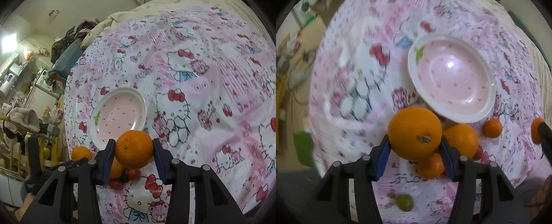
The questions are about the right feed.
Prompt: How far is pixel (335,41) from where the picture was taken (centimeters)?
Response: roughly 16.5 centimeters

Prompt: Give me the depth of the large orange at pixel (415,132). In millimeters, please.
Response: roughly 89 millimeters

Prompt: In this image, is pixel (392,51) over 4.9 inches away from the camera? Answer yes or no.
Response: yes

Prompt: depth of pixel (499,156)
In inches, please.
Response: roughly 6.7 inches

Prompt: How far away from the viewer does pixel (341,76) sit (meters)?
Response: roughly 0.138 meters

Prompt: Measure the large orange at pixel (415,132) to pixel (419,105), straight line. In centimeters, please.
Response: roughly 8.6 centimeters

